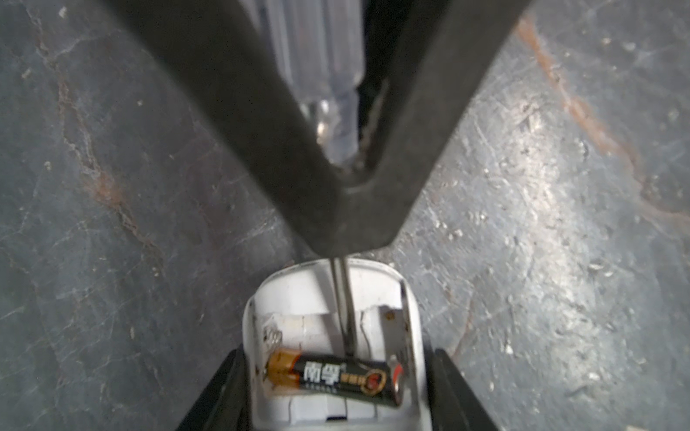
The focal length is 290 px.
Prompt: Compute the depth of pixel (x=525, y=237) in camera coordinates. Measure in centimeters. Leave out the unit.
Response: 9.8

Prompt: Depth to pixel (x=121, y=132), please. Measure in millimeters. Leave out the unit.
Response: 118

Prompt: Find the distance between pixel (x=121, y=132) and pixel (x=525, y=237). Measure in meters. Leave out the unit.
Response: 0.158

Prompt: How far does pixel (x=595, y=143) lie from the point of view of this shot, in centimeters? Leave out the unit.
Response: 9.6

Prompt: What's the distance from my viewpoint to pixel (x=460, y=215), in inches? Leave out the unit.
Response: 4.0

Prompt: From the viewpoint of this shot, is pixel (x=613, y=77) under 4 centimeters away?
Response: nope

